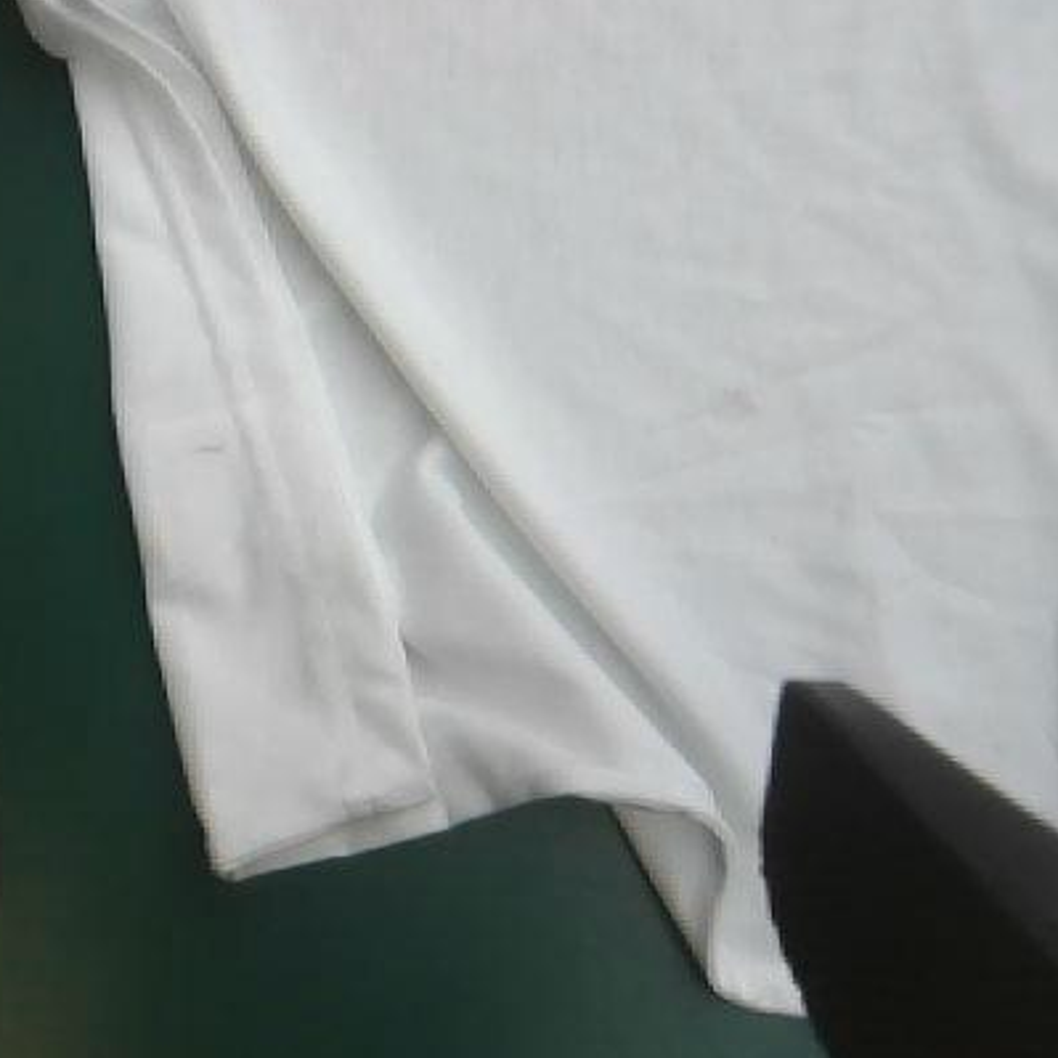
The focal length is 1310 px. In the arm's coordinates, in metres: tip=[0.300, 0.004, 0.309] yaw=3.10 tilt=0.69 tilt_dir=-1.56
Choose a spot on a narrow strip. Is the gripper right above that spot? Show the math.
Narrow strip: pixel (255, 547)
Where the gripper would land: (429, 838)
Error right in the image ≈ -0.045 m
Error up in the image ≈ 0.078 m
Image right, in the arm's axes = (cos(yaw), sin(yaw)) = (cos(3.10), sin(3.10)) = (-0.999, 0.042)
Image up, in the arm's axes = (-sin(yaw), cos(yaw)) = (-0.042, -0.999)
Move = error right * image right + error up * image up = -0.045 * (-0.999, 0.042) + 0.078 * (-0.042, -0.999) = (0.042, -0.080) m
Target = tip + move = (0.300, 0.004) + (0.042, -0.080) = (0.342, -0.076) m
Distance to move = sqrt(0.042^2 + (-0.080)^2) = 0.090 m
Lined up (within 0.02 m)? 0.090 >= 0.02, so no
